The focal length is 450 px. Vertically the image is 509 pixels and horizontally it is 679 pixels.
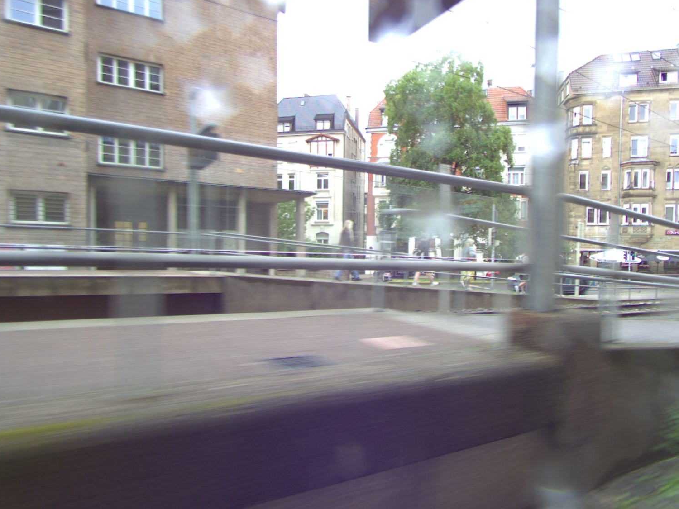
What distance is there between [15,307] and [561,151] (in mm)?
9451

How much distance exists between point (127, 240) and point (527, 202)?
2.15 meters

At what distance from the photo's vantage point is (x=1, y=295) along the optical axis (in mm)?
8240

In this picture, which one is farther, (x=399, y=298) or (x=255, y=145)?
(x=399, y=298)

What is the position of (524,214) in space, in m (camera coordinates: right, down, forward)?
(1.10, -0.23, 2.64)

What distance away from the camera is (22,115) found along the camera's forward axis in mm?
1342

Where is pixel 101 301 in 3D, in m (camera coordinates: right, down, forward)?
(-4.80, 0.91, 9.04)

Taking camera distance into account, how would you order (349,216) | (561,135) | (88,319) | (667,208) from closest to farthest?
(561,135) → (88,319) → (667,208) → (349,216)

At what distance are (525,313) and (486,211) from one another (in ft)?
87.0

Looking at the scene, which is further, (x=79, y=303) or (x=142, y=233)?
(x=79, y=303)

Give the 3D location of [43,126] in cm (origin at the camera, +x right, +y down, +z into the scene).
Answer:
(-86, -36, 131)

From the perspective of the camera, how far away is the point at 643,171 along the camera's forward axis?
148ft

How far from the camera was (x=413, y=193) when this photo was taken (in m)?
31.2

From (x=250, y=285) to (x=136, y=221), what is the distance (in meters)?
8.88

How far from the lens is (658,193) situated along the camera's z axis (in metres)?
45.5

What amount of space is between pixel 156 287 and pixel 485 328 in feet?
24.7

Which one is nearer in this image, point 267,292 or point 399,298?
point 267,292

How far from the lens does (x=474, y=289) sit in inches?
544

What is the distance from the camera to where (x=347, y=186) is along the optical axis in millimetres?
57212

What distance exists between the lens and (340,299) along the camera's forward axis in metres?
11.5

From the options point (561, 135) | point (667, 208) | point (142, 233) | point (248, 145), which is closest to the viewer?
point (142, 233)

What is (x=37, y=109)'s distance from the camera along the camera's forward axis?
4.57 ft

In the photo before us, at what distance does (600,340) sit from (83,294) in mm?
9014
